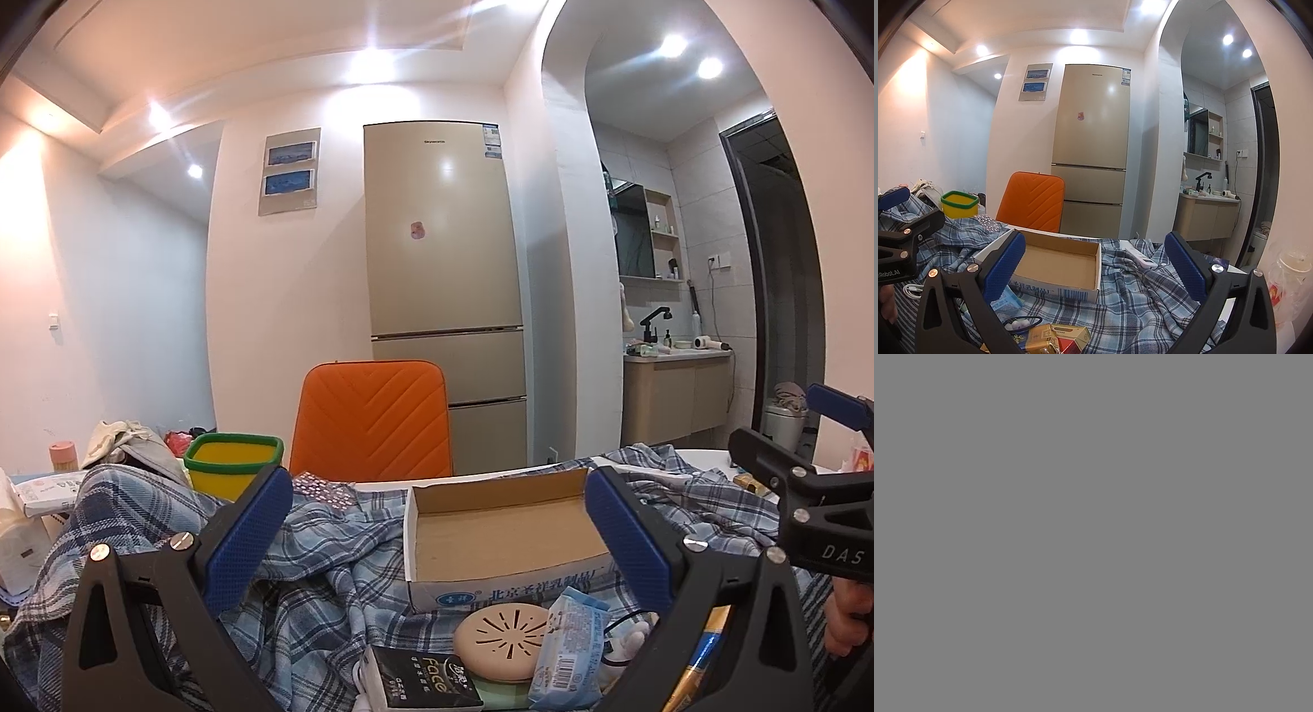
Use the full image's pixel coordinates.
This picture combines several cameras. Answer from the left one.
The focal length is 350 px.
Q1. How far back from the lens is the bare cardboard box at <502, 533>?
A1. 1.1 ft

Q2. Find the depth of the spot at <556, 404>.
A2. 4.9 ft

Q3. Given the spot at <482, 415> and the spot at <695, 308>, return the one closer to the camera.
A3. the spot at <482, 415>

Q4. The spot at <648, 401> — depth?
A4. 4.4 ft

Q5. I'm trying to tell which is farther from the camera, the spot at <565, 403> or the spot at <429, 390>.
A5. the spot at <565, 403>

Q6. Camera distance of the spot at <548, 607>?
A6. 0.7 ft

